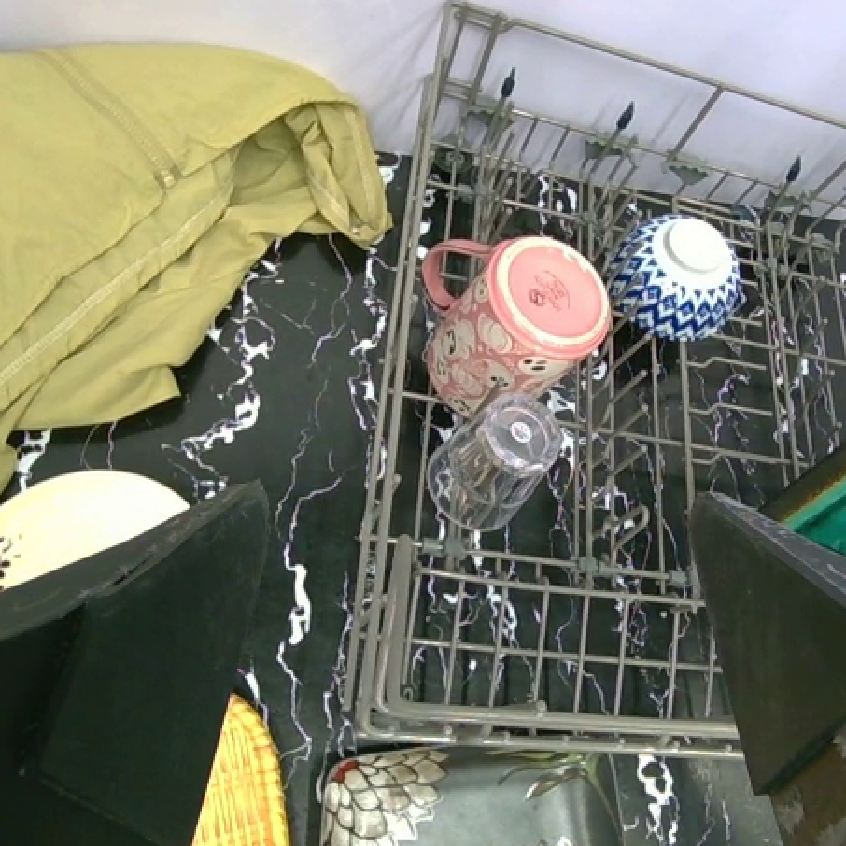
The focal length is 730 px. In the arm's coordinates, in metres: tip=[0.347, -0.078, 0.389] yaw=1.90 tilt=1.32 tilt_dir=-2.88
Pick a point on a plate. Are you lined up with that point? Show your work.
Plate: at (75, 514)
Going straight down, the gripper lands at: (351, 656)
Error right in the image ≈ -0.173 m
Error up in the image ≈ 0.090 m
Image right, in the arm's axes = (cos(yaw), sin(yaw)) = (cos(1.90), sin(1.90)) = (-0.323, 0.946)
Image up, in the arm's axes = (-sin(yaw), cos(yaw)) = (-0.946, -0.323)
Move = error right * image right + error up * image up = -0.173 * (-0.323, 0.946) + 0.090 * (-0.946, -0.323) = (-0.029, -0.193) m
Target = tip + move = (0.347, -0.078) + (-0.029, -0.193) = (0.318, -0.271) m
Length of the move = sqrt((-0.029)^2 + (-0.193)^2) = 0.195 m
Lined up (within 0.02 m)? 0.195 >= 0.02, so no
